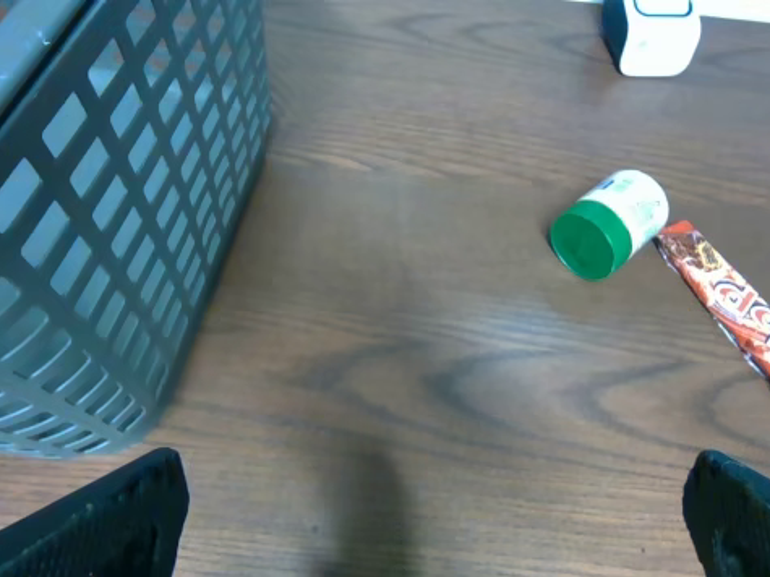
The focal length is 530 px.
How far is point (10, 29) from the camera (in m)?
0.16
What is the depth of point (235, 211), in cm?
43.4
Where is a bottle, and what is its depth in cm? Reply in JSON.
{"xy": [616, 217], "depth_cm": 42.0}
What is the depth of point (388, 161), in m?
0.52
